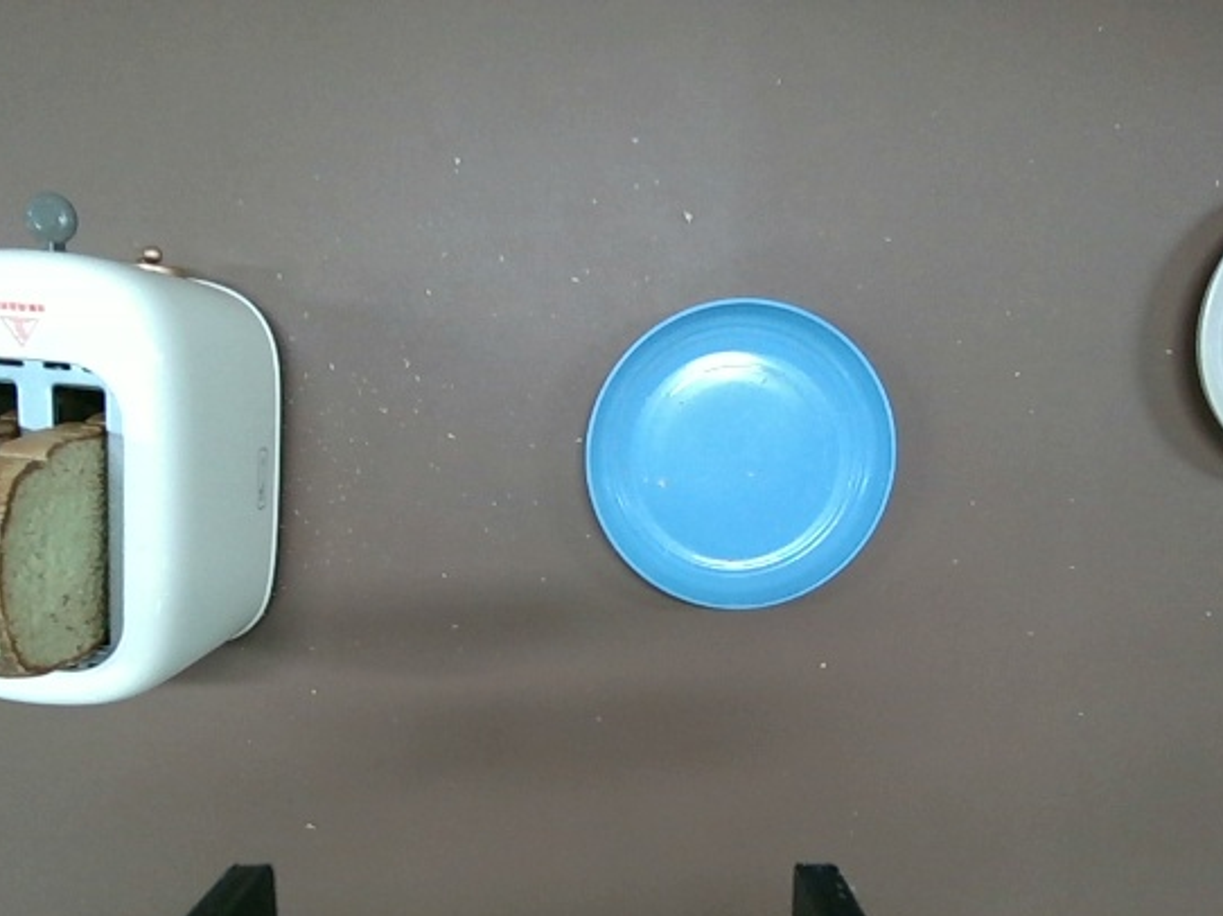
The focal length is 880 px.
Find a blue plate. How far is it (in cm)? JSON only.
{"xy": [738, 452], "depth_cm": 57.2}
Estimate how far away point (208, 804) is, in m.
0.616
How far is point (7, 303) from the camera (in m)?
0.398
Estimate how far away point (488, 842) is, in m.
0.626
